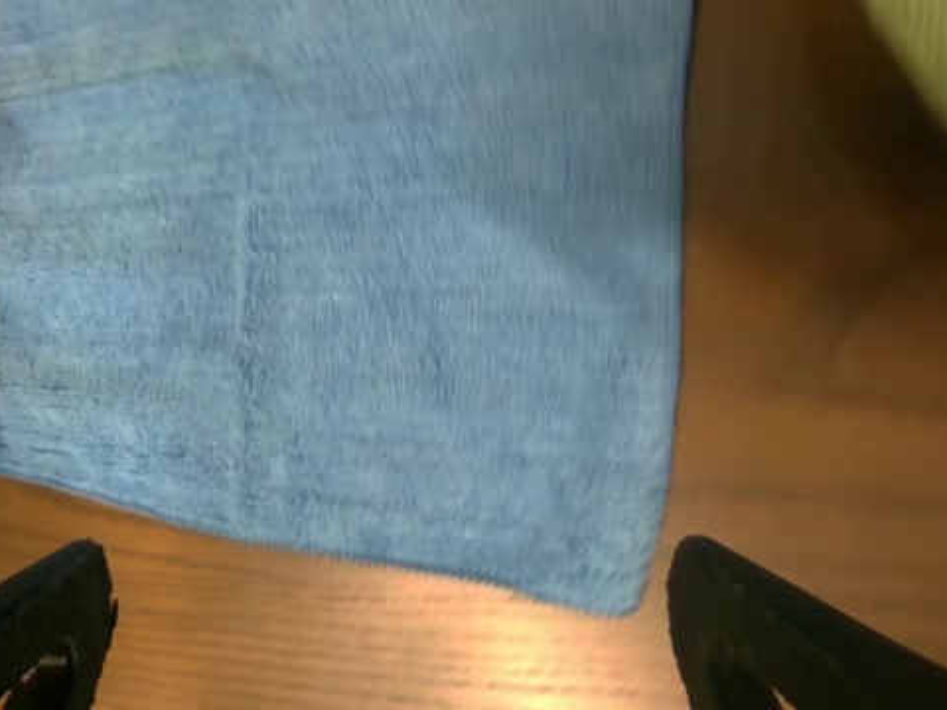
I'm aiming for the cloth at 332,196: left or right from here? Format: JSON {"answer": "left"}
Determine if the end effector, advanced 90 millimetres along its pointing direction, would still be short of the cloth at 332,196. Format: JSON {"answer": true}
